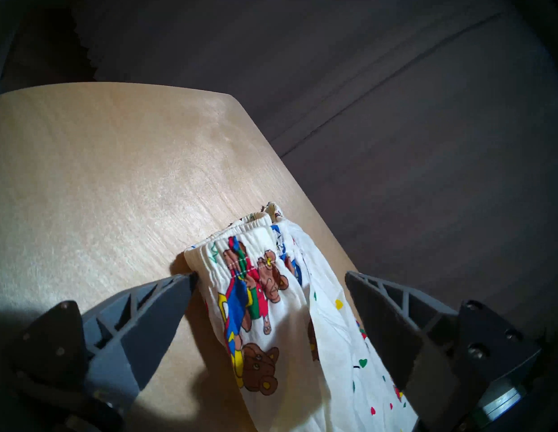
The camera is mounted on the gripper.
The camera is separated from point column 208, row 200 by 17 cm.
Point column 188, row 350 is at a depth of 10 cm.
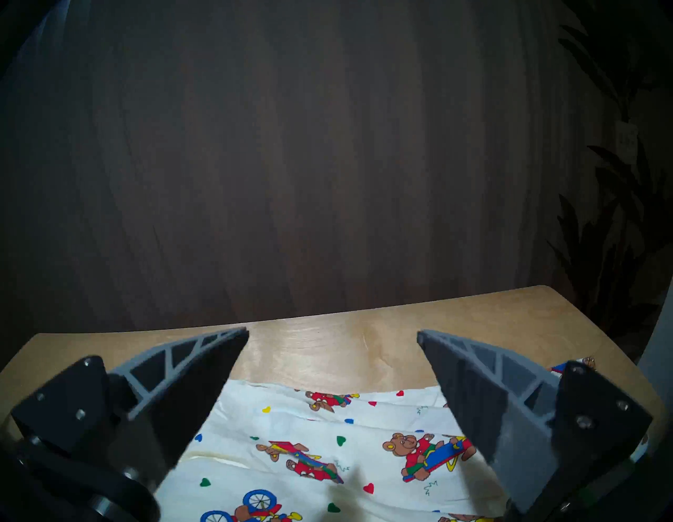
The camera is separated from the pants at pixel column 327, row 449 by 23 cm.
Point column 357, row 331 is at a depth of 39 cm.
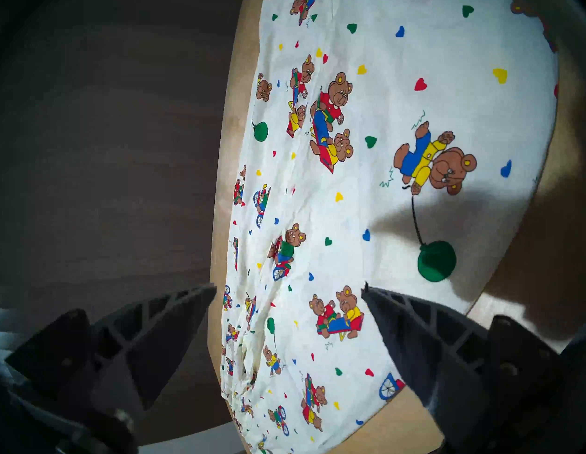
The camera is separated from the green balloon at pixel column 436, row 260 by 14 cm.
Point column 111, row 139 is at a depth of 77 cm.
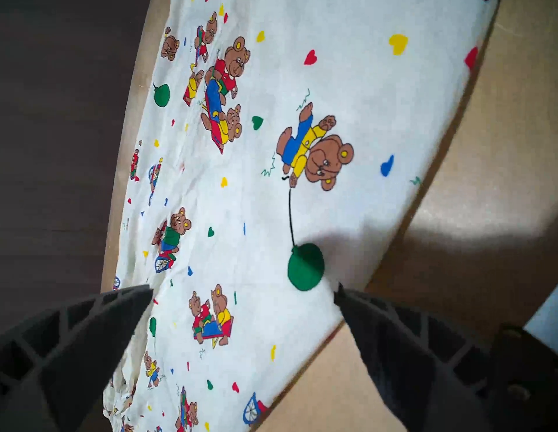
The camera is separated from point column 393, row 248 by 12 cm.
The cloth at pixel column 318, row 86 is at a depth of 15 cm.
